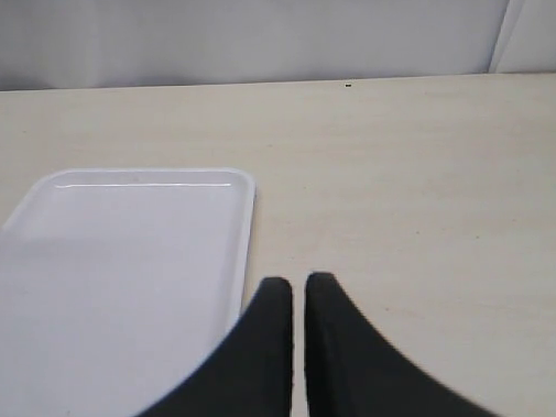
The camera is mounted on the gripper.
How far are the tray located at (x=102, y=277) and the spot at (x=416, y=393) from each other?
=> 36.4 centimetres
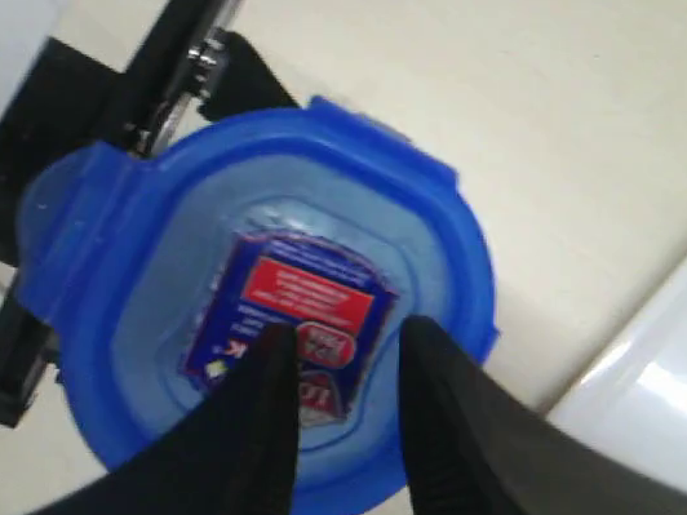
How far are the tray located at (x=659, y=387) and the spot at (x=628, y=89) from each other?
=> 13.7 centimetres
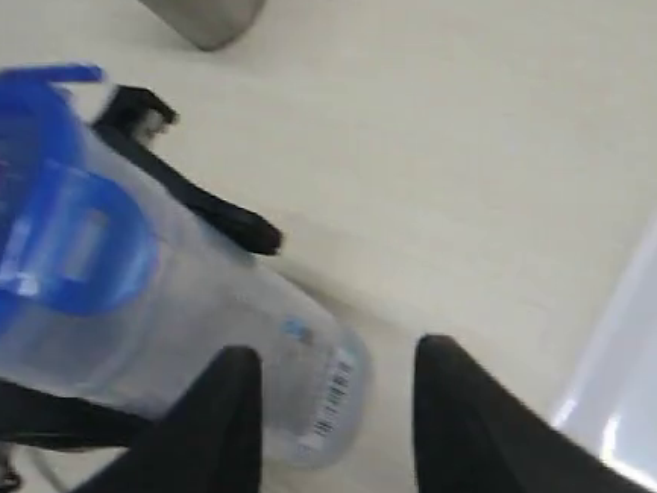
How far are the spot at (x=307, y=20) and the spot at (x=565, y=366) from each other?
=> 27.2 centimetres
